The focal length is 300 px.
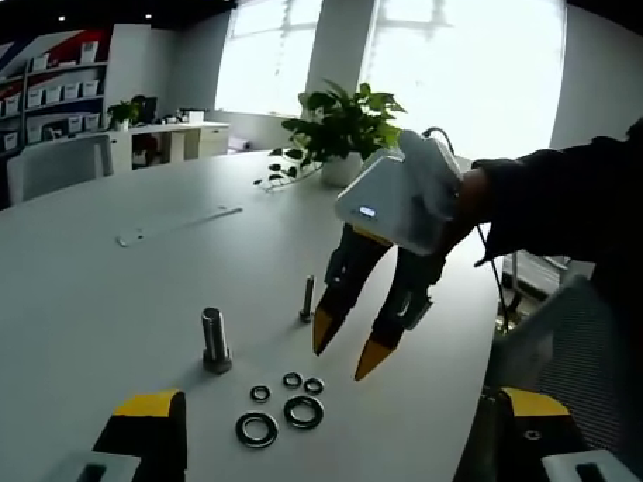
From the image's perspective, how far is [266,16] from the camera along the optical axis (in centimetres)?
303.3

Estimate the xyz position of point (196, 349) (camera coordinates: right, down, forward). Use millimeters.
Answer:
(-137, 115, 287)

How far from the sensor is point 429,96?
2.295m

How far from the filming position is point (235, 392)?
24.7cm

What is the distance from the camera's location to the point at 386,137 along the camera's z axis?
0.947 meters

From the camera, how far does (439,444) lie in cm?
21.5

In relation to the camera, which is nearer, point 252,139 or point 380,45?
point 380,45

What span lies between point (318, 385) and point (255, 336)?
9.6cm

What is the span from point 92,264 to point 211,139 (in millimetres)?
2972

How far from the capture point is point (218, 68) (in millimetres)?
3601

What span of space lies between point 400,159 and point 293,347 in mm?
234

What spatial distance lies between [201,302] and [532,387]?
0.414 m

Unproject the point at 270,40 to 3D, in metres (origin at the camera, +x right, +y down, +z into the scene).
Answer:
(-0.649, -2.554, 3.101)

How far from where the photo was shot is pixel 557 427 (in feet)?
0.182

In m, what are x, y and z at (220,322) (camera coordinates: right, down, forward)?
(-0.092, 0.072, 0.250)

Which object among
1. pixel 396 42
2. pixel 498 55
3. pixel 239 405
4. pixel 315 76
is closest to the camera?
pixel 239 405

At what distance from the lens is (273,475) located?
17.7 cm

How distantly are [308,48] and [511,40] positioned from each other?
2.132m

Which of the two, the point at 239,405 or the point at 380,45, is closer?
the point at 239,405

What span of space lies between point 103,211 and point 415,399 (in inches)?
29.40

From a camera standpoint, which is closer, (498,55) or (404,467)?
(404,467)

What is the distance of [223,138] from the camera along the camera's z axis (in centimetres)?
309.6

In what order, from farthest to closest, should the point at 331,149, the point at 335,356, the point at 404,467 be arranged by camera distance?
the point at 331,149
the point at 335,356
the point at 404,467
